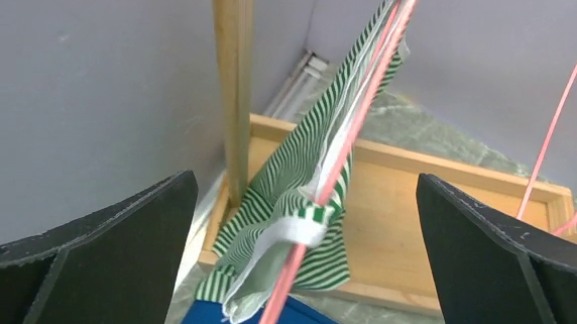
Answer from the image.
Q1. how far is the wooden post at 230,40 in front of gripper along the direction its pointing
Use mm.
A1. Roughly 145mm

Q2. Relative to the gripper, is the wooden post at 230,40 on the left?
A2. Yes

